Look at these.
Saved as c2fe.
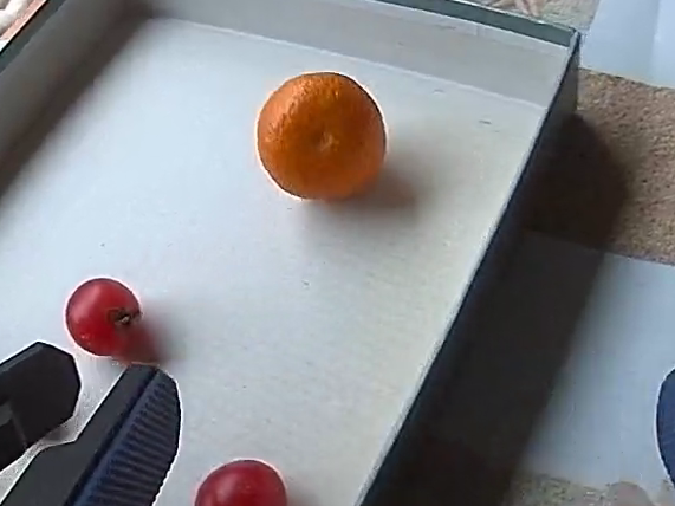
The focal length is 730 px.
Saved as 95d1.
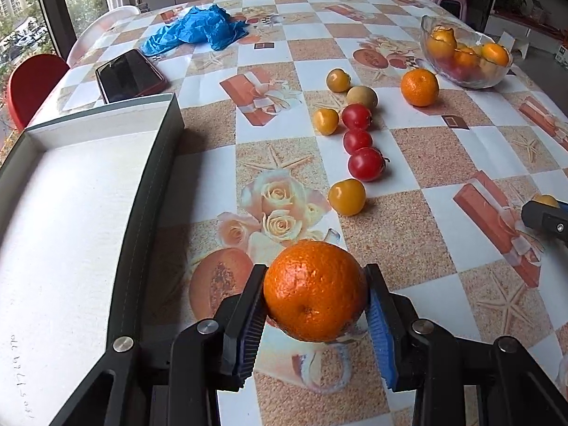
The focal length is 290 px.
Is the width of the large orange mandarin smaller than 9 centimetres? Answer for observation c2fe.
Yes
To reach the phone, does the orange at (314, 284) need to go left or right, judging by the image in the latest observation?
left
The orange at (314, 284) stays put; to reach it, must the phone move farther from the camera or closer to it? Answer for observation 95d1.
closer
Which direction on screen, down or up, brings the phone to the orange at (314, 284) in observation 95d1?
down
